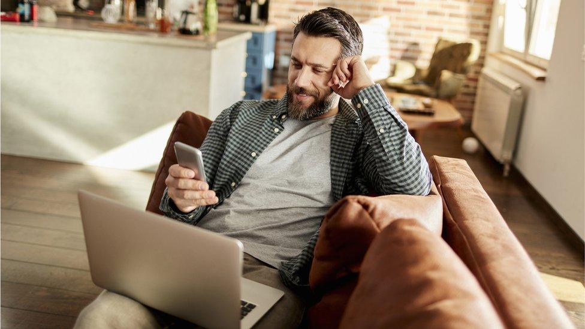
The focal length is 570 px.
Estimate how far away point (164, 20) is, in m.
3.91
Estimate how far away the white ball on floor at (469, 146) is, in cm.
509.0
